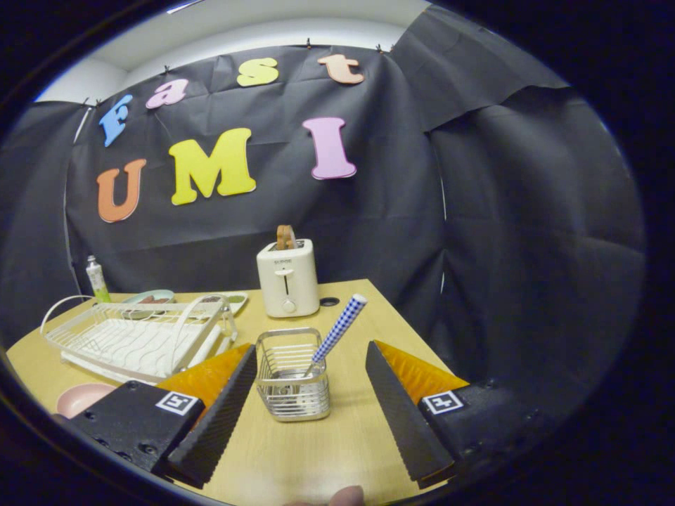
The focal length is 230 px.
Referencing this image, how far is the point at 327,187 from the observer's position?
31.09 inches

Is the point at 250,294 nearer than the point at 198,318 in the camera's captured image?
No

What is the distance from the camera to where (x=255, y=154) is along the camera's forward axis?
0.719m

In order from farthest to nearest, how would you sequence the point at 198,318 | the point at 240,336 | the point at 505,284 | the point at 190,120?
1. the point at 190,120
2. the point at 505,284
3. the point at 198,318
4. the point at 240,336

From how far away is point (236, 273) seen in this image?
2.493 feet

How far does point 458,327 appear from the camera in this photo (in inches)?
30.46

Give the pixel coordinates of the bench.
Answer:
(308, 450)

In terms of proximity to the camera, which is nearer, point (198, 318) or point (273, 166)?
point (198, 318)

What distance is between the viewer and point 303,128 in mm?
738

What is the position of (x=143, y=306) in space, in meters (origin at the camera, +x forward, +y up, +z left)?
(0.353, -0.136, 0.429)

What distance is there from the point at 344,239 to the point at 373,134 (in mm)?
503

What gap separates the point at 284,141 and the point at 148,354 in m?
0.856

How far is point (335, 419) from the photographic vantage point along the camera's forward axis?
189 mm

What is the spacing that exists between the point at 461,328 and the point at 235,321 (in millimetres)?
802

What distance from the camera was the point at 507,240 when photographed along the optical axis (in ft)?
1.711

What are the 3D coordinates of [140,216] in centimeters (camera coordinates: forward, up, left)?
(63.9, 17.7, 77.8)

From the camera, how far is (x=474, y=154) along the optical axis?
575 millimetres

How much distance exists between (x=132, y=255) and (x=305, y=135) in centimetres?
90.4
